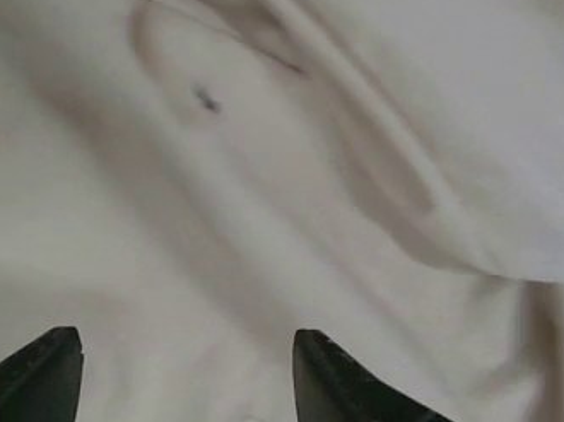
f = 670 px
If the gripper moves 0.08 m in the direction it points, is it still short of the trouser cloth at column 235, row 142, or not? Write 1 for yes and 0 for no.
1
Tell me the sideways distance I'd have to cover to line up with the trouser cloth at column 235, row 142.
right: 0.011 m
